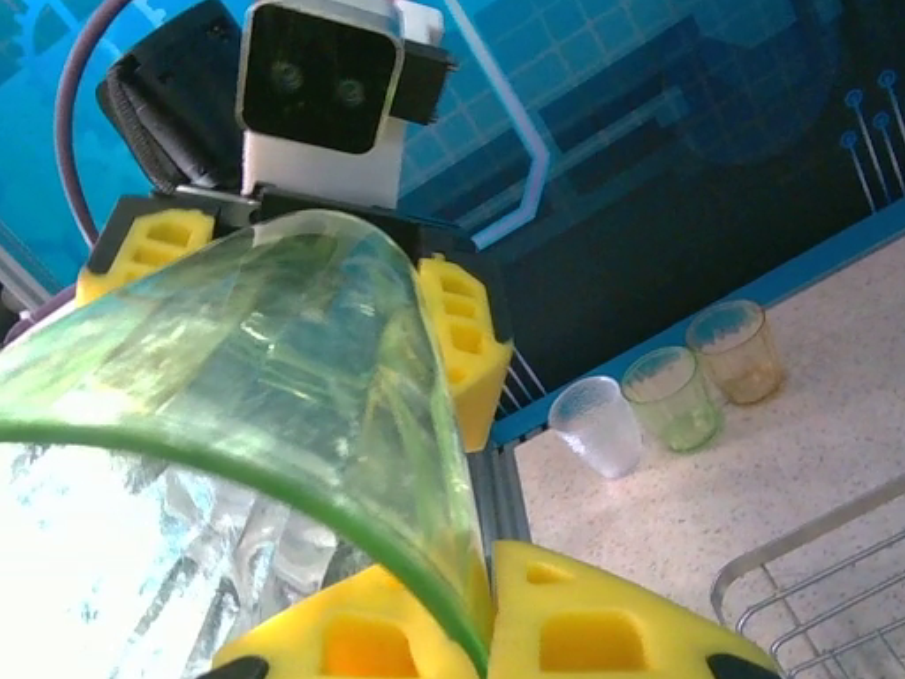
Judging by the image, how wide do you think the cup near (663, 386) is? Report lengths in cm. 6.7
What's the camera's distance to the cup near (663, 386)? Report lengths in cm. 65.2
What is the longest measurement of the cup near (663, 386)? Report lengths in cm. 9.6
